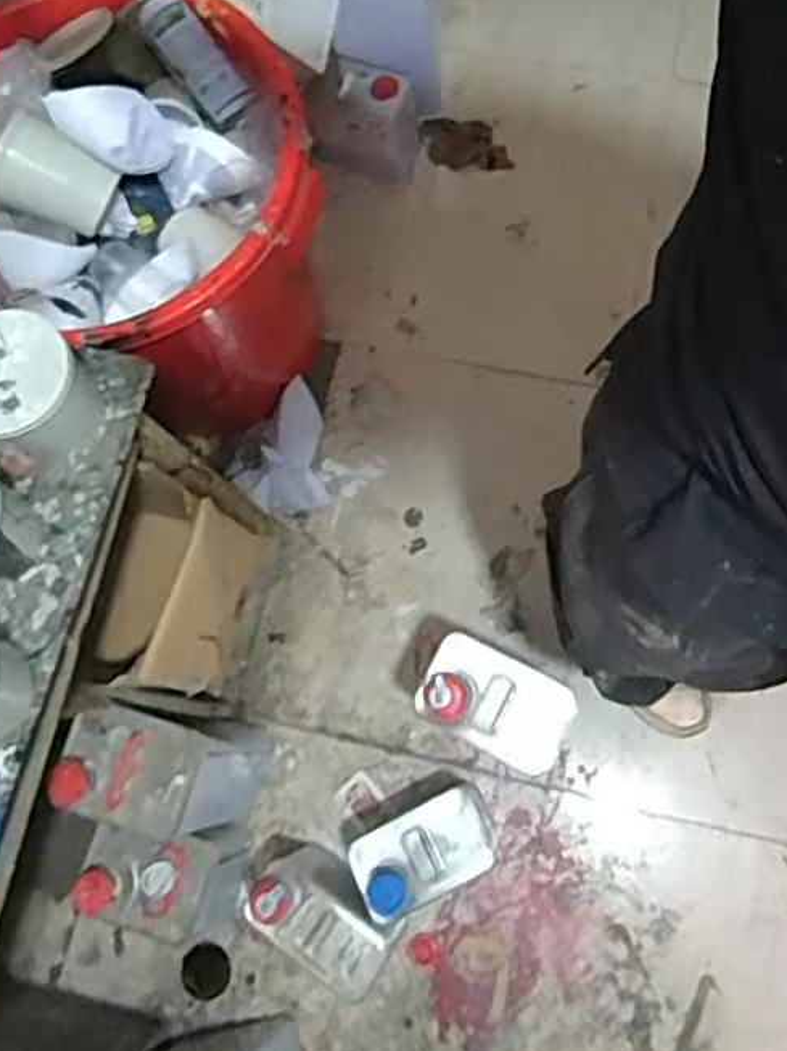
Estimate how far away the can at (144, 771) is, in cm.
119.2
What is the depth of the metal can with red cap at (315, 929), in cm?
118.3
